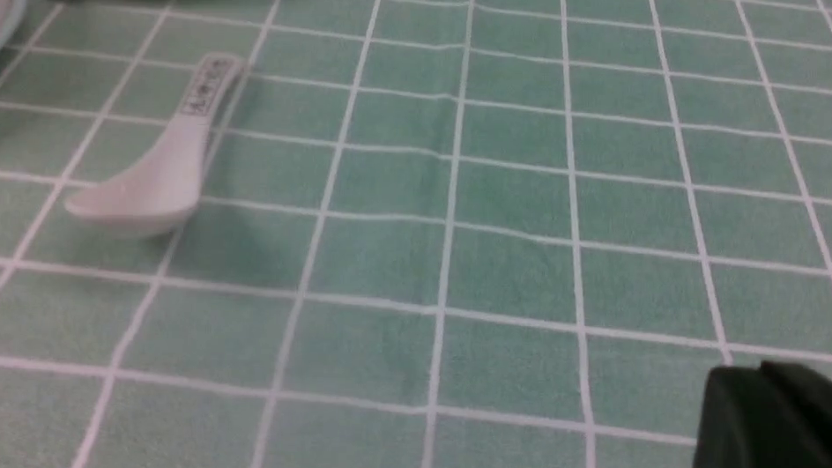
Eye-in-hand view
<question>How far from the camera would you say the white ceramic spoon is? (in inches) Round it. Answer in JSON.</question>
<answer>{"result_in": 11}</answer>
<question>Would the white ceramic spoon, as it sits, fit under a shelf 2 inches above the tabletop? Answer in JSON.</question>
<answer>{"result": true}</answer>
